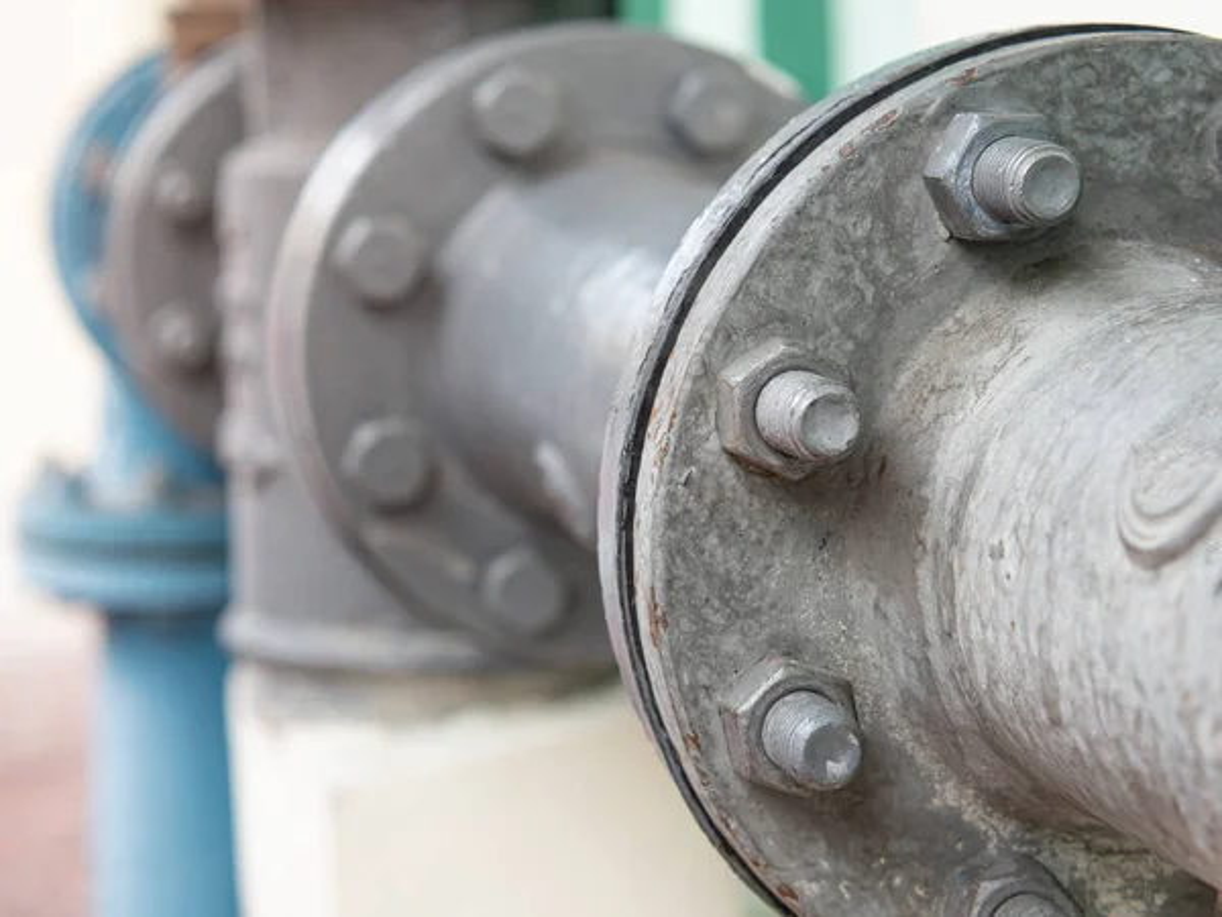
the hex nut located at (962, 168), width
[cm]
2.4 centimetres.
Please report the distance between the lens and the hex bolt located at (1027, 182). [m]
0.452 metres.
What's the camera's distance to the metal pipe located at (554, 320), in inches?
25.8 inches.
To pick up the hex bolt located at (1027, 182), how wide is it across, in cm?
1.6 centimetres.
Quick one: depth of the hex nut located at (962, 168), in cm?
45.4 centimetres.
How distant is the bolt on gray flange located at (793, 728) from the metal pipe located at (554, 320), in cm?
22.4 centimetres.
